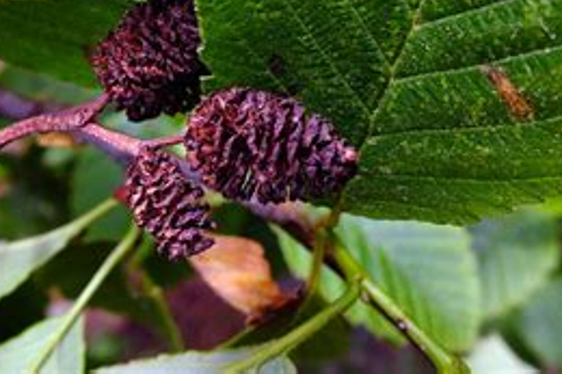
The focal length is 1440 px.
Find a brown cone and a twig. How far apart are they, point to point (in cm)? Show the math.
Brown cone: at (266, 148), depth ≈ 16.0 cm
Twig: at (18, 132), depth ≈ 17.2 cm
Offset in the image plane ≈ 3.0 cm
Depth offset = 17.2 - 16.0 = 1.2 cm
Total distance = √(offset in the image plane² + depth offset²) = √(3.0² + 1.2²) = 3.2 cm
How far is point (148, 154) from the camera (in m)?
0.17
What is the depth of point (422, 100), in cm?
16.5
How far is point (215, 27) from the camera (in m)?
0.16
